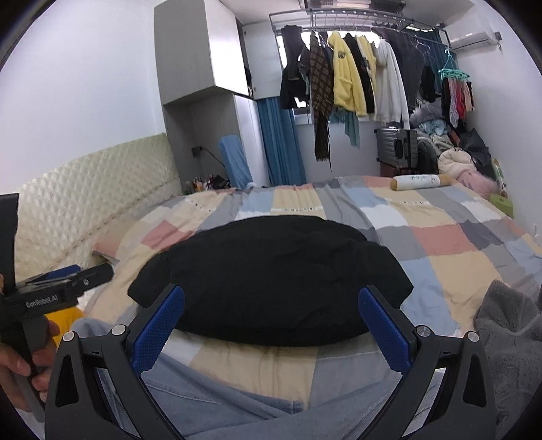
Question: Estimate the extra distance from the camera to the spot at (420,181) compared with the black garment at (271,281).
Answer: 0.508 meters

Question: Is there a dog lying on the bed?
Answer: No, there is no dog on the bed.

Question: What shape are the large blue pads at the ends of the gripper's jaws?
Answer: They are roughly rectangular.

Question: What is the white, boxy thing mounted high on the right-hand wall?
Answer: It looks like an air conditioner.

